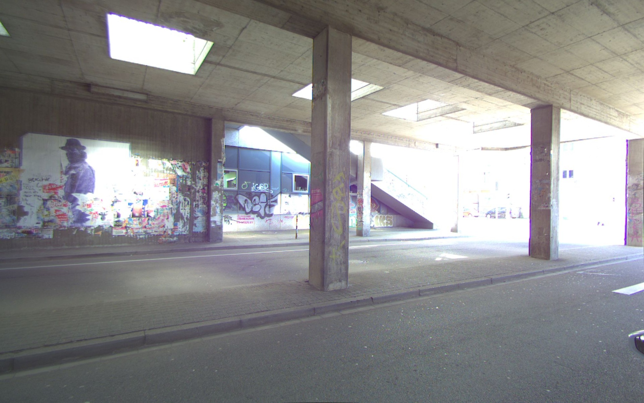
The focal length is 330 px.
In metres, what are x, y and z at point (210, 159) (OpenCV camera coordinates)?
(-4.20, -1.57, 12.20)

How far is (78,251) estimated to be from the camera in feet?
30.8

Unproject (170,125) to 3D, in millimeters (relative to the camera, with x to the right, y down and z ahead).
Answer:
(-5438, -2650, 11677)

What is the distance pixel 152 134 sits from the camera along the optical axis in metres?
11.4

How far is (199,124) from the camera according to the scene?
12.2m

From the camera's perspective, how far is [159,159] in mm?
11520

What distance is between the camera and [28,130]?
31.8 ft

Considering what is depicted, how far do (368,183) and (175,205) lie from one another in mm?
10647

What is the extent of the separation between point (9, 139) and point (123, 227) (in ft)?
12.4

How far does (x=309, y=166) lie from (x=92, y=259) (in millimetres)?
6886

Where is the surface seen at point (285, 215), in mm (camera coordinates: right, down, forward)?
(-2092, 572, 17882)

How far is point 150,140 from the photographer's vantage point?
11.4 metres

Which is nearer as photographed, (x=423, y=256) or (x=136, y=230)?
(x=423, y=256)

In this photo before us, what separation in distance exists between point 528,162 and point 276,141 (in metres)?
11.7

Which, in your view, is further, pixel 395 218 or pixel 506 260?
pixel 395 218

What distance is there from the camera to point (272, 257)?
353 inches

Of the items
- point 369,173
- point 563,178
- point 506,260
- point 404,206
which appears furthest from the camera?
point 563,178

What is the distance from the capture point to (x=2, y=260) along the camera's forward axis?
8396 millimetres

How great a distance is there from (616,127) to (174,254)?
15.2 meters

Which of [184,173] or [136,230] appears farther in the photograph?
[184,173]

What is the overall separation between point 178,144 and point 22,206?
469cm

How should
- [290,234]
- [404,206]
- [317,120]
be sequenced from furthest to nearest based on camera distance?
[404,206] → [290,234] → [317,120]

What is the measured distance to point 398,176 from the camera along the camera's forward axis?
19.6 meters
